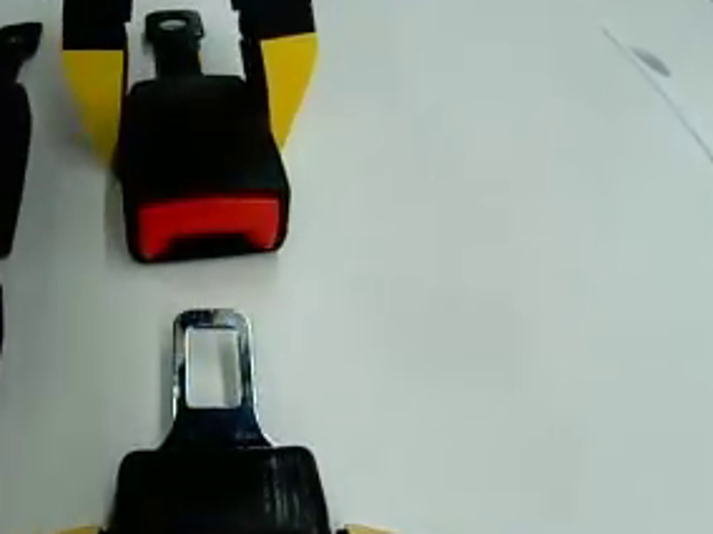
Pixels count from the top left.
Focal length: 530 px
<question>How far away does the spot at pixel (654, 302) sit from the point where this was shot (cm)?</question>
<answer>It's 22.9cm away.</answer>
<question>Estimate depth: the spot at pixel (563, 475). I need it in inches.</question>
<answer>Close to 6.4in.</answer>
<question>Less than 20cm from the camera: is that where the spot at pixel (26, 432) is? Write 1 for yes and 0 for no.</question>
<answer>1</answer>
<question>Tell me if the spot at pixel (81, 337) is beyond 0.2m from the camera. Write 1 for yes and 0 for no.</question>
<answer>0</answer>
